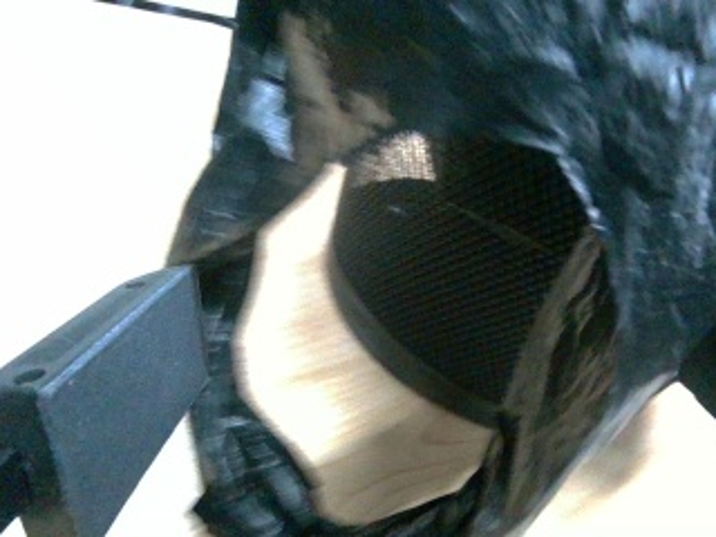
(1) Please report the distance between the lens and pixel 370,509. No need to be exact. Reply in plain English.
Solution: It's about 16 centimeters away.
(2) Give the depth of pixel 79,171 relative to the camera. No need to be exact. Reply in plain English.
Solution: Around 26 centimeters.
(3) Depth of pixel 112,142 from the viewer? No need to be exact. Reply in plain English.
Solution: That's 29 centimeters.
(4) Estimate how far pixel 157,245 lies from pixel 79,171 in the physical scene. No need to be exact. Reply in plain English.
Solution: I get 7 centimeters.
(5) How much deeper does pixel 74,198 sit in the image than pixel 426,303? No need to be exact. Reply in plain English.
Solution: Around 6 centimeters, I think.
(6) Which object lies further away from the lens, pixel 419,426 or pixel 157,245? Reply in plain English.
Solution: Pixel 157,245, I'd say.
